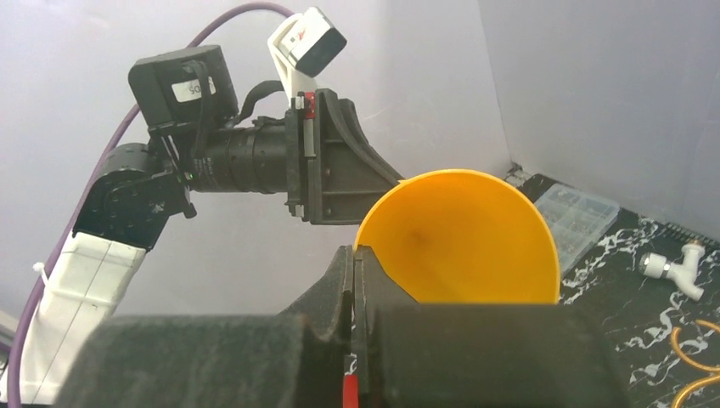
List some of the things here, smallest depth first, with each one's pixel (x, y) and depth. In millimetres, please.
- white plastic valve: [683, 274], 571 mm
- clear plastic organizer box: [576, 220], 709 mm

